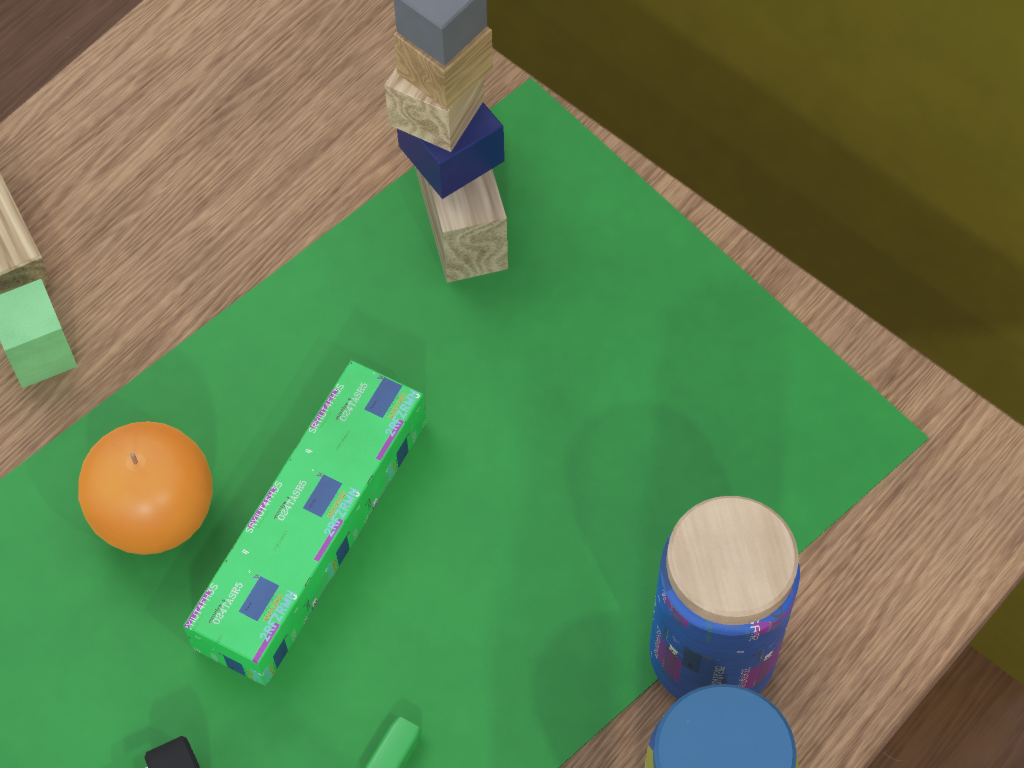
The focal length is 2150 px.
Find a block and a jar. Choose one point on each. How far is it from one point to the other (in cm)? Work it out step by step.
Block: pixel (33, 334), depth: about 119.3 cm
Jar: pixel (723, 596), depth: about 101.7 cm
Gap across the image: about 38.8 cm
Depth gap = 119.3 - 101.7 = 17.6 cm
Distance = sqrt(gap across the image^2 + depth gap^2) = sqrt(38.8^2 + 17.6^2) = 42.6 cm
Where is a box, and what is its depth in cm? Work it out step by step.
Position in the image: (306, 523)
Opposite edges: (220, 662), (392, 379)
Span in pixels = sqrt((392 - 220)^2 + (662 - 379)^2) = 331 px
Real span: about 18.0 cm
Depth = focal length * real span / span in pixels = 2150 * 18.0 / 331 = 116.9 cm
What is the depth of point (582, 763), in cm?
112.7
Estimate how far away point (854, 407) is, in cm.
121.7
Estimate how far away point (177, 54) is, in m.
1.33
